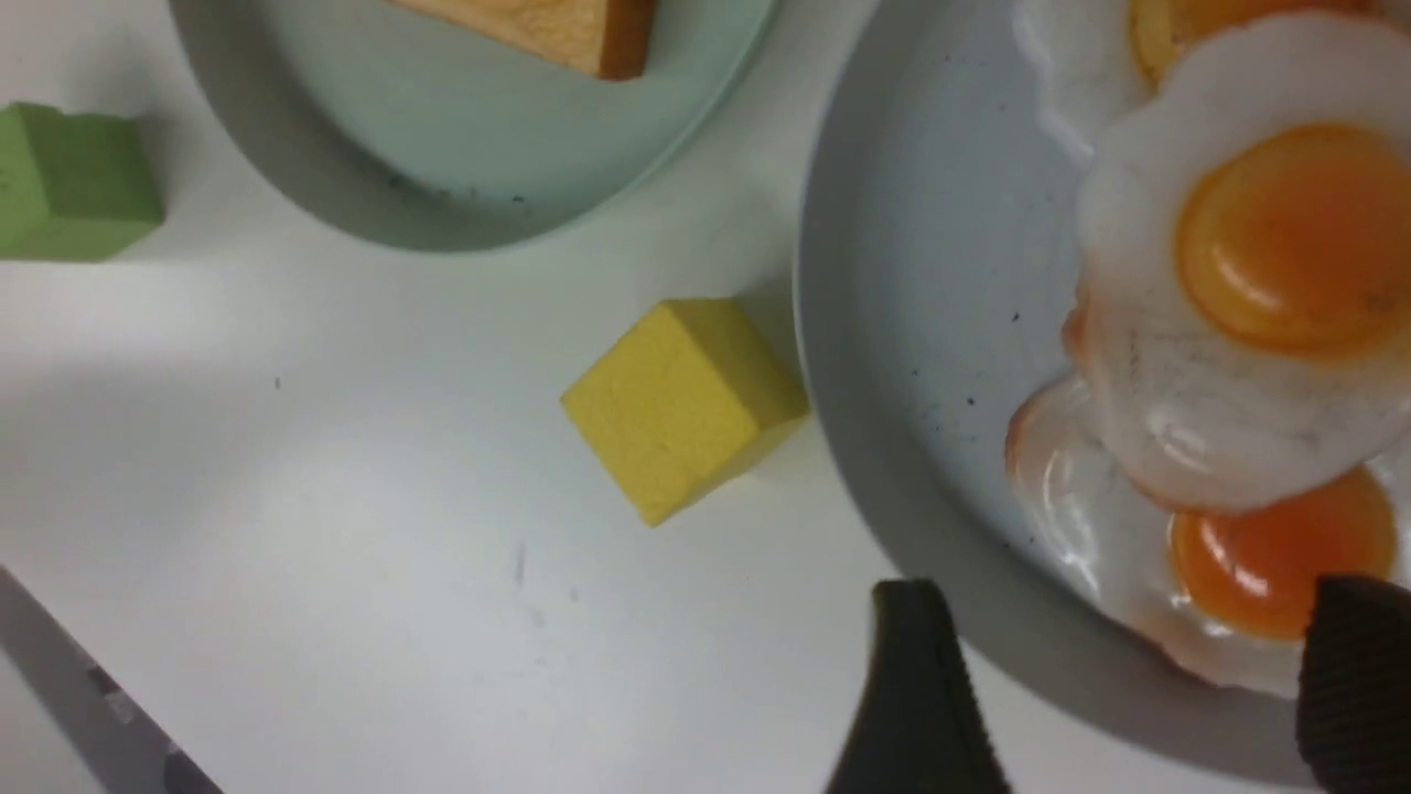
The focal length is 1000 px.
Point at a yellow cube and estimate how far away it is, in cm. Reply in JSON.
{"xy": [688, 404], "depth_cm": 20.3}
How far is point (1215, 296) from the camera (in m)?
0.177
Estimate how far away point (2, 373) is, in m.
0.350
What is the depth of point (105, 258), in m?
0.319
